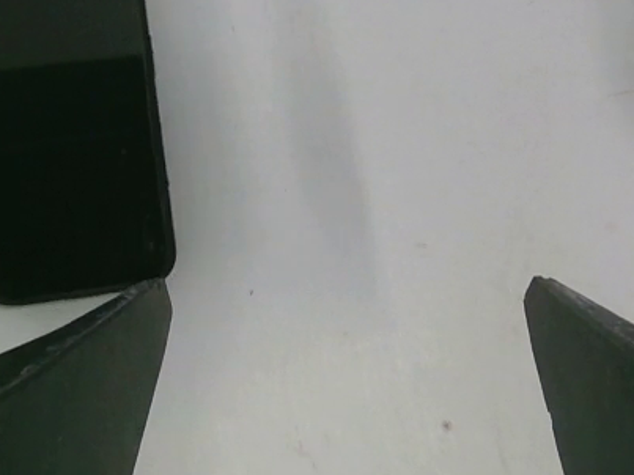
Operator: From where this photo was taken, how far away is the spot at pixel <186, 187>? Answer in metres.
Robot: Maybe 0.262 metres.
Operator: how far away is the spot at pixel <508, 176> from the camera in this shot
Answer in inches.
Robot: Approximately 11.6 inches.
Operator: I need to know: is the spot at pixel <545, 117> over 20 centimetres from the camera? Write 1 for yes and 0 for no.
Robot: 1
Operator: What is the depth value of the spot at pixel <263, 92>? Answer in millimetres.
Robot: Somewhere near 268 millimetres.
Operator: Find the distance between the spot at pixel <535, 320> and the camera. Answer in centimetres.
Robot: The depth is 14.0 centimetres.
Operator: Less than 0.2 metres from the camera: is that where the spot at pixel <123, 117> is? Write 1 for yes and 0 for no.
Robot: 0
